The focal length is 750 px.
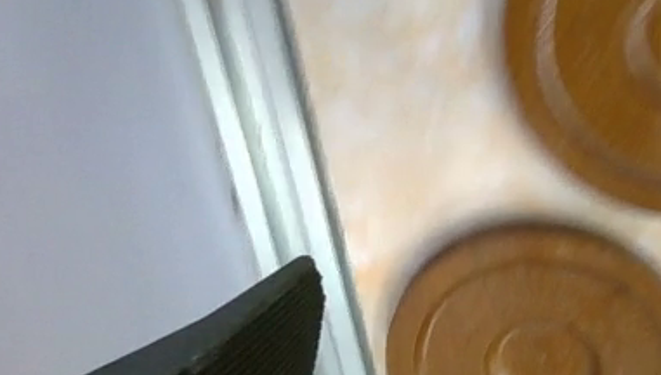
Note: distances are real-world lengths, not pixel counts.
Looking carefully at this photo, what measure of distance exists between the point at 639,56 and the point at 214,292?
193 millimetres

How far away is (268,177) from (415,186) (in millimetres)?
66

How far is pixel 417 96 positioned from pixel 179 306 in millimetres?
123

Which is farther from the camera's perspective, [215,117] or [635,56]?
[215,117]

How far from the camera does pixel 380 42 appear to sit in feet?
0.791

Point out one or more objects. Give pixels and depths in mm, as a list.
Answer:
- metal rail (269, 197): 303 mm

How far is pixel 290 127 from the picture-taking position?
0.270 meters

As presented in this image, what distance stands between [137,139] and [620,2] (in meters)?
0.170

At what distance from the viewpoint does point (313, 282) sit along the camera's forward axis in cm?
14.4

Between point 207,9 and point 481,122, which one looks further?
point 207,9

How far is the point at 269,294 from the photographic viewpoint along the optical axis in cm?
12.6

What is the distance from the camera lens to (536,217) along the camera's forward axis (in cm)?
24.6

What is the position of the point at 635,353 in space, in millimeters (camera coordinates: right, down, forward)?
(105, 58, 244)

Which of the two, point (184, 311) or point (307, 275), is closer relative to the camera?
point (307, 275)

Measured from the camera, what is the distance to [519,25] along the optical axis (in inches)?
8.70

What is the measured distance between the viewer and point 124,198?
0.900ft

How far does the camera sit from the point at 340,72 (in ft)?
0.817

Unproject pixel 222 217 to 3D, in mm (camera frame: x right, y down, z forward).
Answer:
(-43, 13, 330)
